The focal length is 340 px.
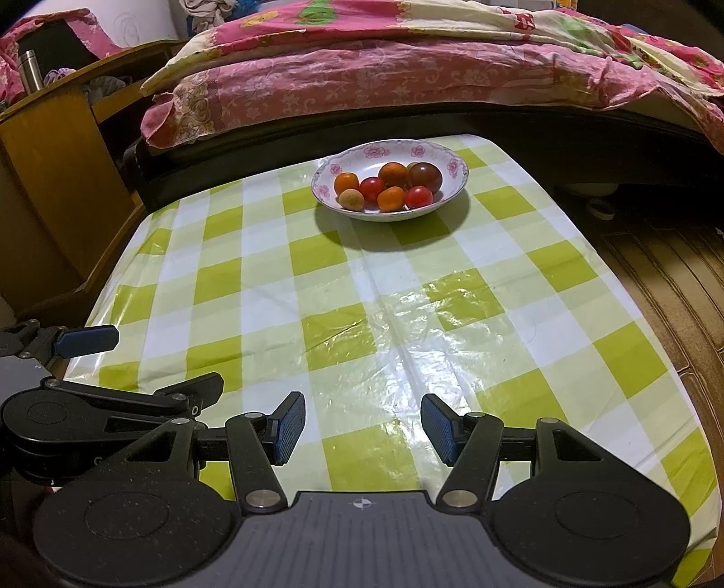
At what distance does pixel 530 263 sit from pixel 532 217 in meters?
0.08

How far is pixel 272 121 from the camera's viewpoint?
0.43m

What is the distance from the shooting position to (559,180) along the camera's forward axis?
52.4 centimetres

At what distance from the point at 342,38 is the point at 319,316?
42.3 centimetres

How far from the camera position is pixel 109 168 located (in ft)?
2.30

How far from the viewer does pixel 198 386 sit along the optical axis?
5.61 inches

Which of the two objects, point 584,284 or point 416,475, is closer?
point 416,475

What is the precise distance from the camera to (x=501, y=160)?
1.327 ft

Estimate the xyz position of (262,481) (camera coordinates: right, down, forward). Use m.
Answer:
(-0.021, 0.034, 0.062)

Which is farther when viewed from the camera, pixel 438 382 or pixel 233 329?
pixel 233 329

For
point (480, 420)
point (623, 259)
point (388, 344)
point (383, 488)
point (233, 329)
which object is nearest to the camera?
point (480, 420)

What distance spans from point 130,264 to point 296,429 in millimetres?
380

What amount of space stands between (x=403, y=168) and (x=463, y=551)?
0.38m

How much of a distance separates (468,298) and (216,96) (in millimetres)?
455

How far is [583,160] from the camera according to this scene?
49.3 centimetres

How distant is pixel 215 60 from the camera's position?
37.1 cm

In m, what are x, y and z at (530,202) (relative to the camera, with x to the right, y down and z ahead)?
(0.194, -0.136, 0.341)

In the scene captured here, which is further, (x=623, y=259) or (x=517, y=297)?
(x=623, y=259)

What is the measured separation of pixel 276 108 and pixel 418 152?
217mm

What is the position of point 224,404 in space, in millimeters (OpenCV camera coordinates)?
(-110, 67, 241)

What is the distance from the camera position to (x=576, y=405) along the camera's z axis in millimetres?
199

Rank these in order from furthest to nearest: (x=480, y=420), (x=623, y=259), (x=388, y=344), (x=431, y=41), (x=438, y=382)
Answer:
1. (x=623, y=259)
2. (x=431, y=41)
3. (x=388, y=344)
4. (x=438, y=382)
5. (x=480, y=420)

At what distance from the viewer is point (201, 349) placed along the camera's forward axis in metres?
0.28
